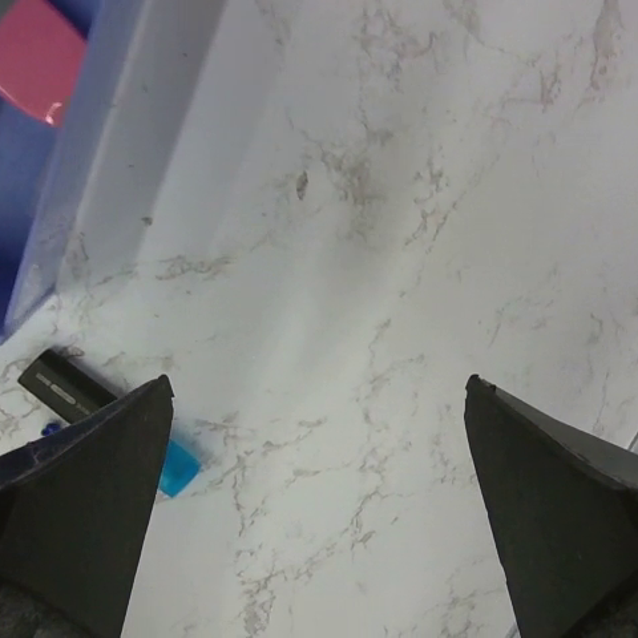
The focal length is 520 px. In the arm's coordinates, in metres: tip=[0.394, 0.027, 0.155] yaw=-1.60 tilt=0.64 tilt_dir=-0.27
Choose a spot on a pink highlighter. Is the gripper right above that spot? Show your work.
Pink highlighter: at (20, 45)
Where the gripper would land: (272, 295)
Offset right in the picture ≈ -0.103 m
Offset up in the picture ≈ 0.114 m
Picture right, in the arm's axes = (cos(yaw), sin(yaw)) = (cos(-1.60), sin(-1.60)) = (-0.029, -1.000)
Picture up, in the arm's axes = (-sin(yaw), cos(yaw)) = (1.000, -0.029)
Move = offset right · picture right + offset up · picture up = -0.103 · (-0.029, -1.000) + 0.114 · (1.000, -0.029) = (0.117, 0.100) m
Goal = tip + move = (0.394, 0.027) + (0.117, 0.100) = (0.511, 0.127) m
Length of the move = √(0.117² + 0.100²) = 0.154 m
Lined up (within 0.02 m)? 0.154 ≥ 0.02, so no
